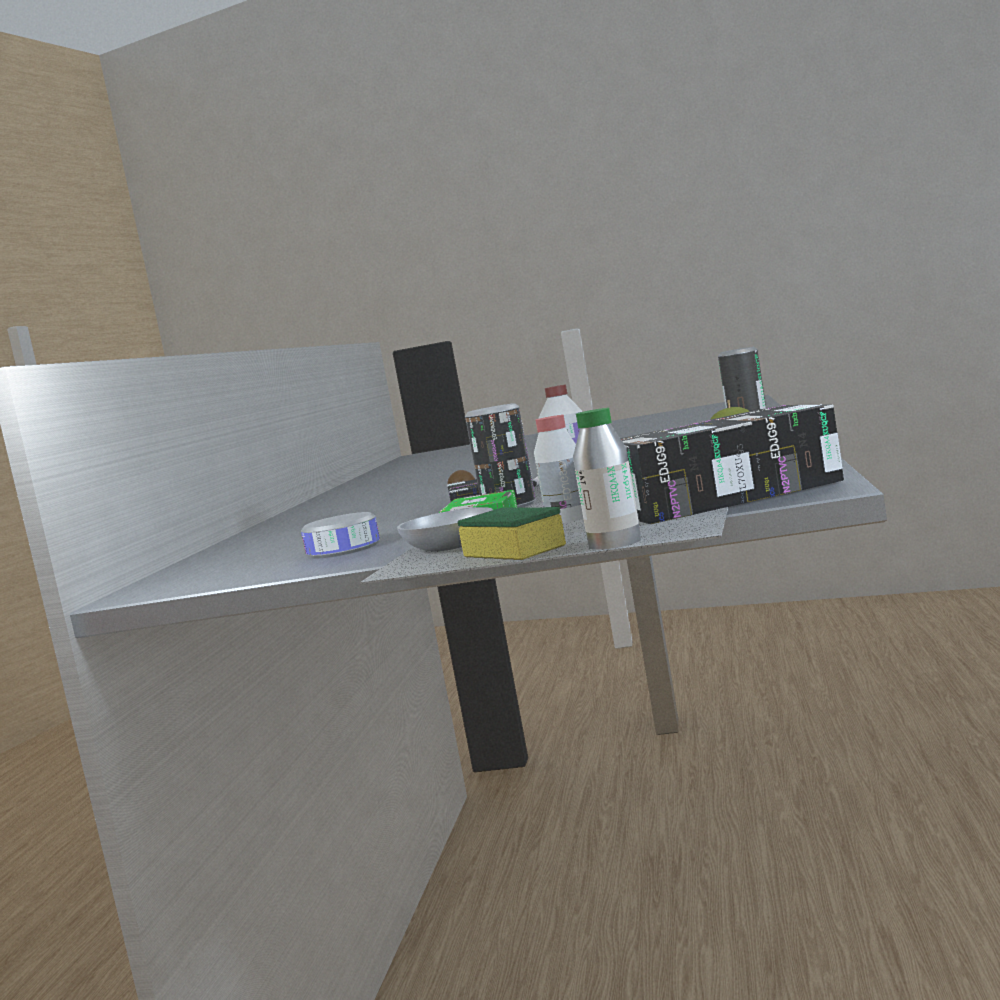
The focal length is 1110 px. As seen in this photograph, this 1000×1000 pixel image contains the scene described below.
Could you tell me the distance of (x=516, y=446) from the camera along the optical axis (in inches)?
51.44

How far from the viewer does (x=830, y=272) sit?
3.57m

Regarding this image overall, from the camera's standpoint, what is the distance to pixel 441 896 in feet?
7.07

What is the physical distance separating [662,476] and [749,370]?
48.4cm

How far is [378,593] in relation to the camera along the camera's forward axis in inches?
43.32

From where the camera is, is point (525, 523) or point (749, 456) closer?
point (525, 523)

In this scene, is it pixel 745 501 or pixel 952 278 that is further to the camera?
pixel 952 278

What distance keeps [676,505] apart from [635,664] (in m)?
2.44

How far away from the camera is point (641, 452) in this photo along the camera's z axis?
3.402 ft

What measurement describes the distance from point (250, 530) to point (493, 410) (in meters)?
0.49

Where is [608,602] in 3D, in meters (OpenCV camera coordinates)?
(0.354, 0.335, 3.609)

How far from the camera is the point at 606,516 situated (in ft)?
3.15

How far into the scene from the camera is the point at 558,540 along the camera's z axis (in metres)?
1.01

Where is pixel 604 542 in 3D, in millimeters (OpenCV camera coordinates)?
(91, 37, 964)

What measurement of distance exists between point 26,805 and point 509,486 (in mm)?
2451

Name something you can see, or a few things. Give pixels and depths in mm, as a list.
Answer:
- box (733, 460): 1062 mm
- can (500, 452): 1300 mm

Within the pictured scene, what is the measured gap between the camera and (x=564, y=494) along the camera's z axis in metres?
1.14

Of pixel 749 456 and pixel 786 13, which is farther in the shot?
pixel 786 13
